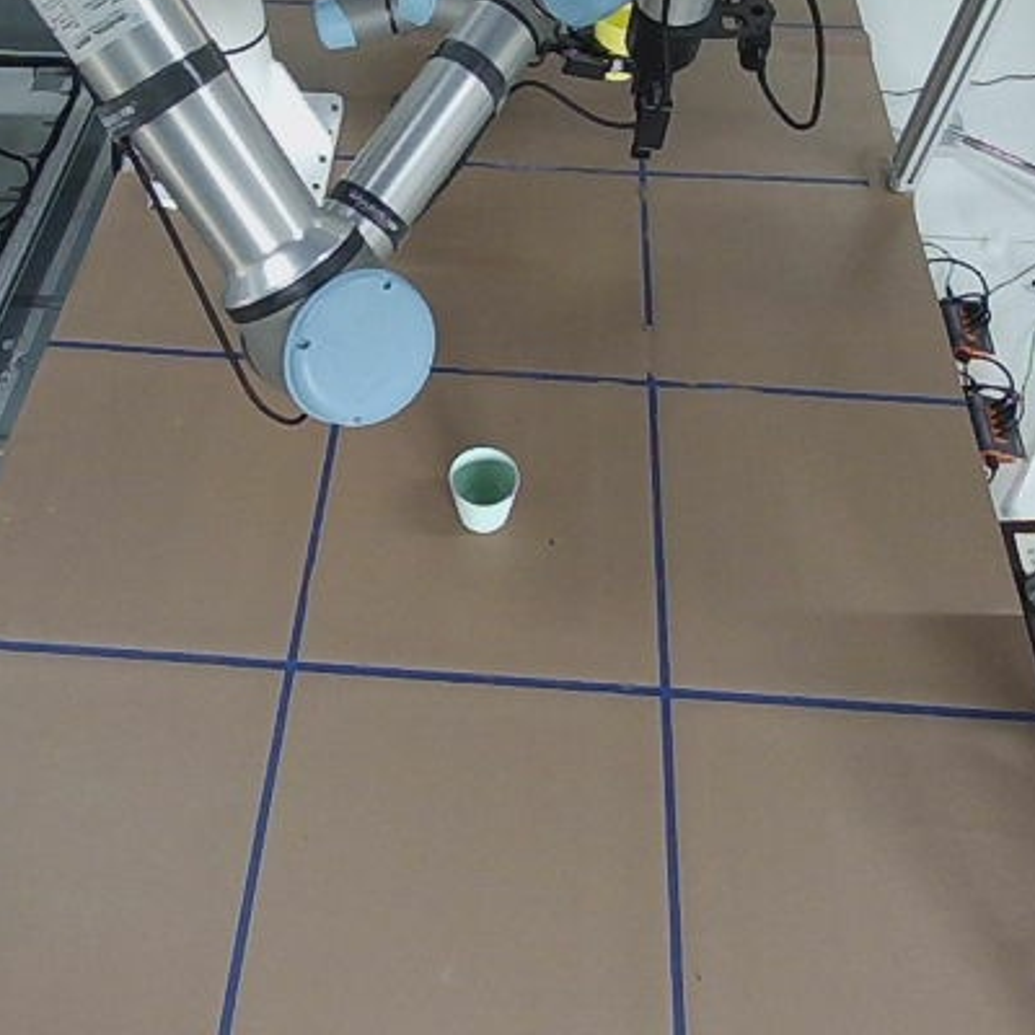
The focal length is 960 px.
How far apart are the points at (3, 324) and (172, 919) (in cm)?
175.2
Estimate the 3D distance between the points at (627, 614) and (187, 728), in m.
0.482
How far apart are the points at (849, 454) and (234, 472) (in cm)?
75.6
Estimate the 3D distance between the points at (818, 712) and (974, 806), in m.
0.162
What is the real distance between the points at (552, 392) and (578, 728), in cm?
42.5
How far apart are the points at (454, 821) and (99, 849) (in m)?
0.341
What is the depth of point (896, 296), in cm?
132.2
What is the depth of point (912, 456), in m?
1.175
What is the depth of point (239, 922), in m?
0.888
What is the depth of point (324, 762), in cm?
97.0
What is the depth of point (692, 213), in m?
1.418
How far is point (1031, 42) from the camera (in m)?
1.842
